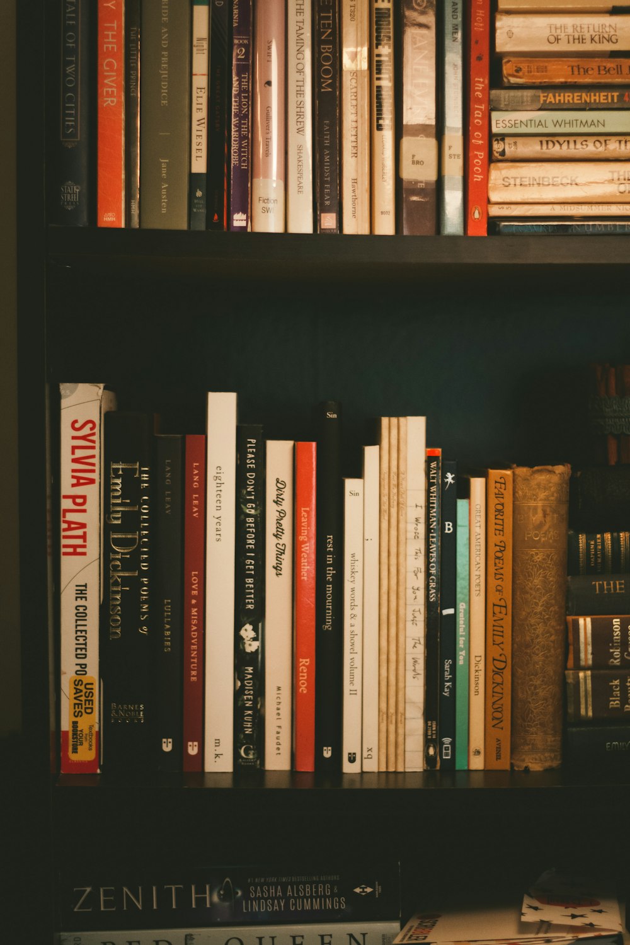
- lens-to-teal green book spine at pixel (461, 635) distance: 62cm
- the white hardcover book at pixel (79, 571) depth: 60cm
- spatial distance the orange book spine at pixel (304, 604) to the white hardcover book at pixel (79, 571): 14cm
